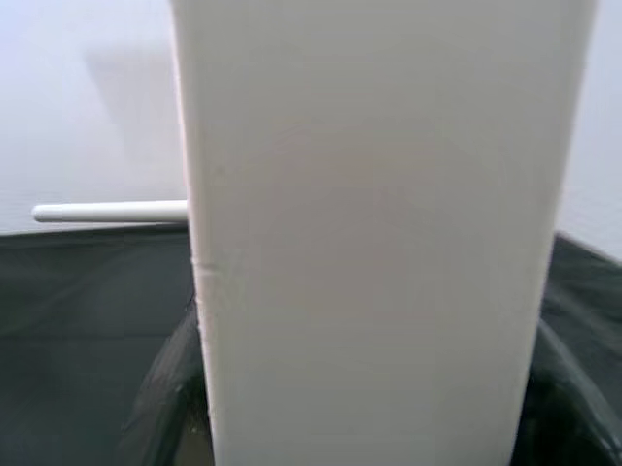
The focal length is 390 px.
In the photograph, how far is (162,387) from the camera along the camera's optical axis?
6.0 centimetres

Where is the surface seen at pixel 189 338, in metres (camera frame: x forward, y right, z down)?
(0.065, -0.021, 0.019)

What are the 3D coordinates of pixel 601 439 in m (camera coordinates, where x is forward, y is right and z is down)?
(0.055, 0.040, 0.029)

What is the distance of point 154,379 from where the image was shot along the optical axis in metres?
0.062

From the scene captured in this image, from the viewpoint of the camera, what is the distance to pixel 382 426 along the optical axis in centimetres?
6.0

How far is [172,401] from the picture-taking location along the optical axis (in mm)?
58

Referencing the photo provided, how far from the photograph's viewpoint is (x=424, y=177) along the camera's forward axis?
0.174 ft

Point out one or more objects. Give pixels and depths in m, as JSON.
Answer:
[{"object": "white slab", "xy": [388, 243], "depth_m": 0.055}]

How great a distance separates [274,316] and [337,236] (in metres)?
0.015

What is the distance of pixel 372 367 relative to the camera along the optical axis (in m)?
0.058

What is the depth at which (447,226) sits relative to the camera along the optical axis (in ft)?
0.180

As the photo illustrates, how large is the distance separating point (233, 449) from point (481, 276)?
4.6 cm

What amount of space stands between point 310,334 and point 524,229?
0.033 metres

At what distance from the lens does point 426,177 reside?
0.174ft

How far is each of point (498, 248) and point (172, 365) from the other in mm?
53
